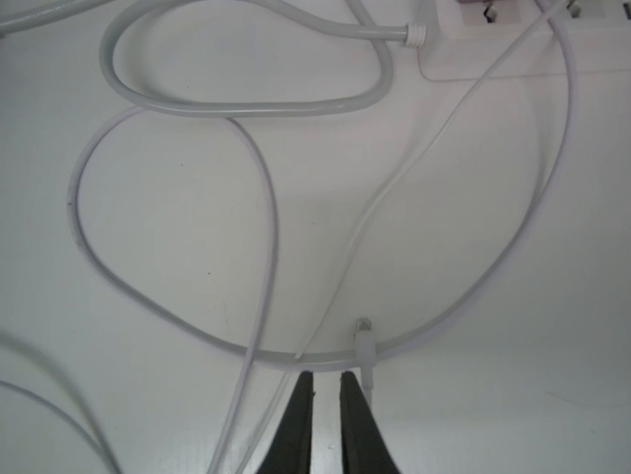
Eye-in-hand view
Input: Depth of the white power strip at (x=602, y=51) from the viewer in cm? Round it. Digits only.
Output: 17
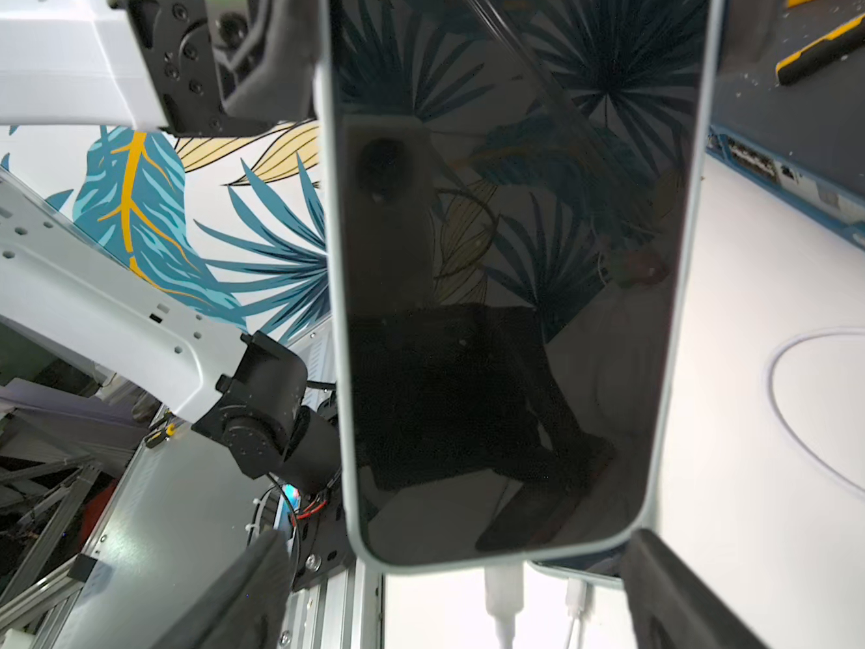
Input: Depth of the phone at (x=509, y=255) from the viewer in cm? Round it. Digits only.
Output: 9
